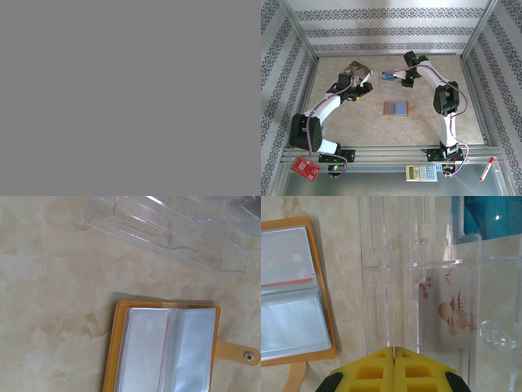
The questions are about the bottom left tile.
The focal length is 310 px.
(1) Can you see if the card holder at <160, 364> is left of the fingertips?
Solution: no
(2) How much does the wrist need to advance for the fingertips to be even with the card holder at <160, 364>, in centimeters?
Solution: roughly 13.9 cm
